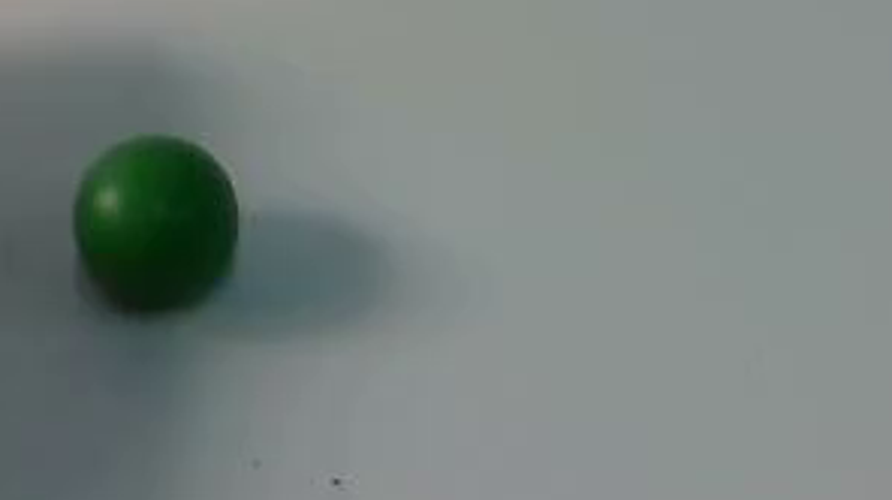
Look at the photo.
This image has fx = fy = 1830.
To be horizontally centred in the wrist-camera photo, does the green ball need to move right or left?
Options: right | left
right
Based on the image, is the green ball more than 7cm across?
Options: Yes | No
No
